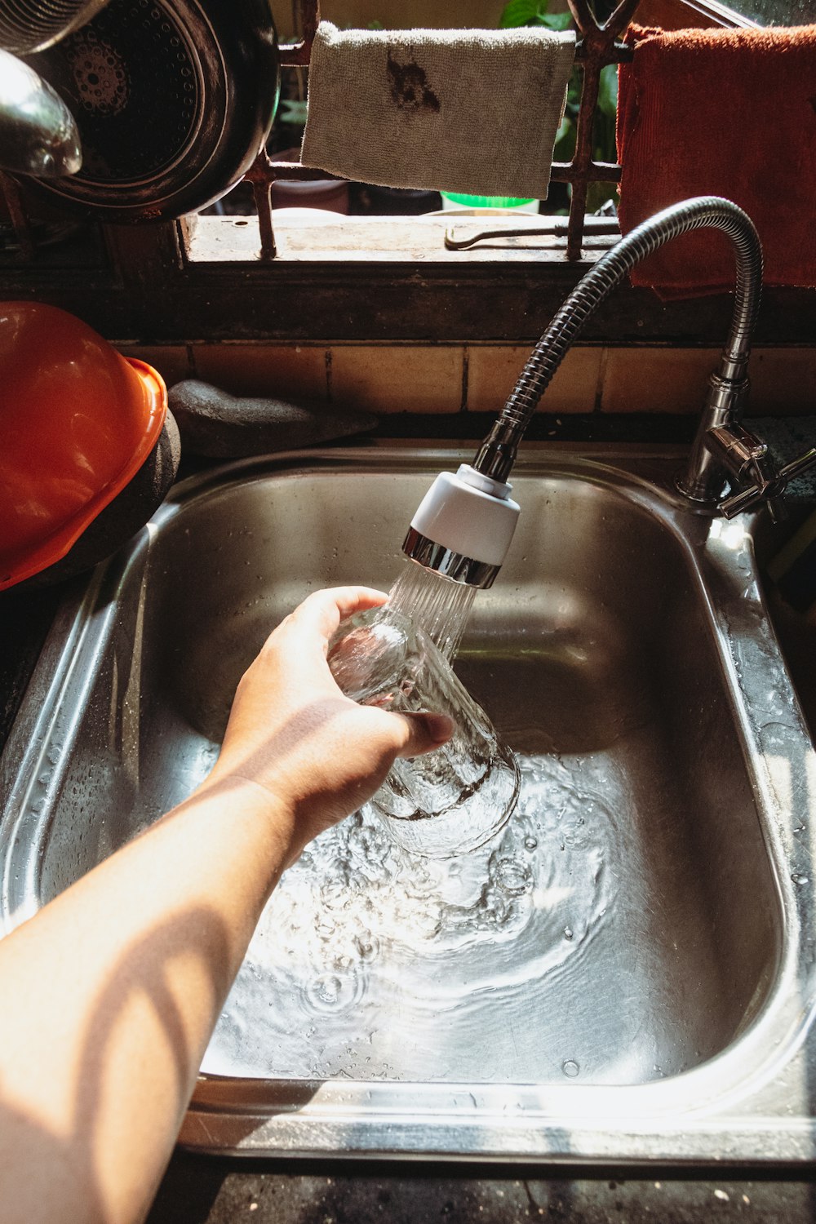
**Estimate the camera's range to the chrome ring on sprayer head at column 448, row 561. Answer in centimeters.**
about 44.5 cm

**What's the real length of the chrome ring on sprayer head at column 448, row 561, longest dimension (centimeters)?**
about 4.4 cm

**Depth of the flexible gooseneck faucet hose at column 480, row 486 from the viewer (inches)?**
about 17.2 in

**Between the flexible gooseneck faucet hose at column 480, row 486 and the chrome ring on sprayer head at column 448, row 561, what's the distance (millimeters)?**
about 36 mm

